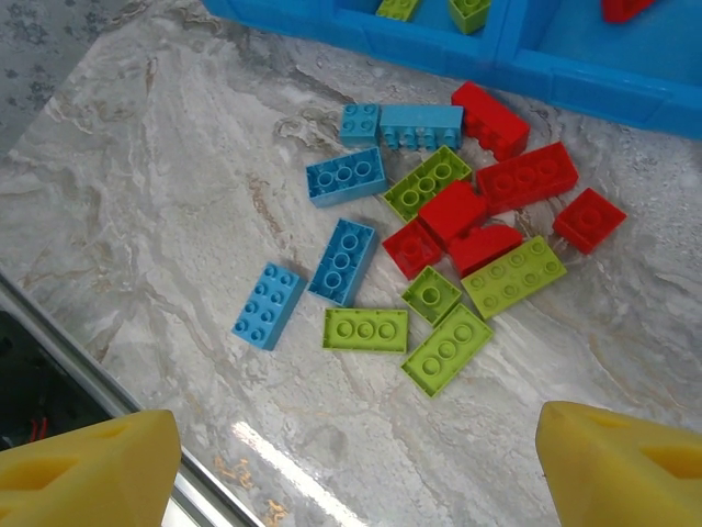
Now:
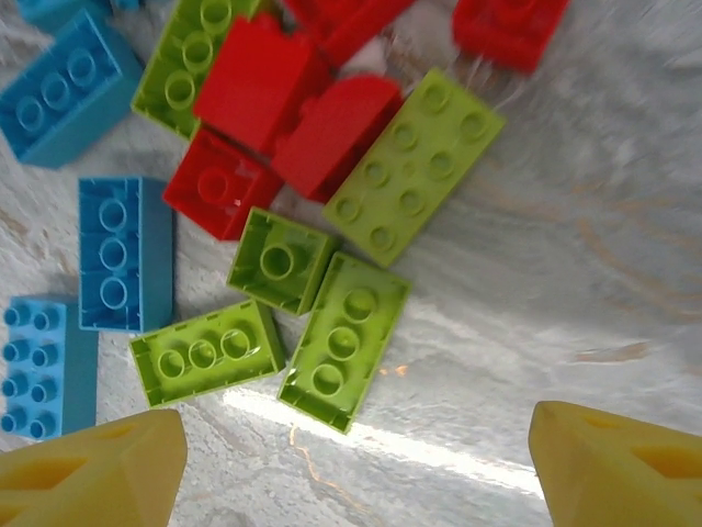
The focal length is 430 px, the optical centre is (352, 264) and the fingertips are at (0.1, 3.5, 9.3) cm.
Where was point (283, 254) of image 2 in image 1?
[435, 292]
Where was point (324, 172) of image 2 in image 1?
[472, 262]
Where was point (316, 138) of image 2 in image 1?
[475, 245]
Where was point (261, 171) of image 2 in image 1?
[439, 250]
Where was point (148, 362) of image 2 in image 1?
[328, 324]
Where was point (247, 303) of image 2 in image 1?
[402, 311]
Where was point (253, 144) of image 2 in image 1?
[443, 237]
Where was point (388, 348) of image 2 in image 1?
[466, 364]
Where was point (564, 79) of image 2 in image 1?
[603, 263]
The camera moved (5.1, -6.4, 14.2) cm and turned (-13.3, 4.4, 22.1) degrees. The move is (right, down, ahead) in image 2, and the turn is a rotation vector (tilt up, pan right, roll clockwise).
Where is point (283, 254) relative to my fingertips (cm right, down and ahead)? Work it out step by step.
Match in image 1: (435, 292)
Lens distortion: small
Corrected for the turn = (435, 292) rotated by (13.3, -4.4, -22.1) degrees = (388, 167)
Parallax in x = 388 - 283 = 105 px
Pixels from centre = 388 - 352 = 36 px
Depth = (focal length · move right - pixels from centre · move ahead) / parallax = (430 · 5.1 - 36 · 14.2) / 105 = (2193 - 511.2) / 105 = 1681.8 / 105 = 16.0 cm
Right of the camera = (x - centre x) · depth / focal length = (283 - 352) · 16.0 / 430 = -2.6 cm
Down from the camera = (y - centre y) · depth / focal length = (254 - 264) · 16.0 / 430 = -0.4 cm
From the fingertips = (right, down, depth) - fingertips = (-2.6, -0.4, 16.0) - (0.1, 3.5, 9.3) = (-2.7, -3.9, 6.7) cm
Is that point where the fingertips would close? no
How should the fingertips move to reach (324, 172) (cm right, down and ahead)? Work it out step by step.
Match in image 1: (472, 262)
Lens distortion: small
Corrected for the turn = (472, 262) rotated by (13.3, -4.4, -22.1) degrees = (413, 123)
Parallax in x = 413 - 324 = 89 px
Pixels from centre = 413 - 352 = 61 px
Depth = (focal length · move right - pixels from centre · move ahead) / parallax = (430 · 5.1 - 61 · 14.2) / 89 = (2193 - 866.2) / 89 = 1326.8 / 89 = 14.9 cm
Right of the camera = (x - centre x) · depth / focal length = (324 - 352) · 14.9 / 430 = -1.0 cm
Down from the camera = (y - centre y) · depth / focal length = (172 - 264) · 14.9 / 430 = -3.2 cm
From the fingertips = (right, down, depth) - fingertips = (-1.0, -3.2, 14.9) - (0.1, 3.5, 9.3) = (-1.1, -6.7, 5.6) cm
Is that point where the fingertips would close? no
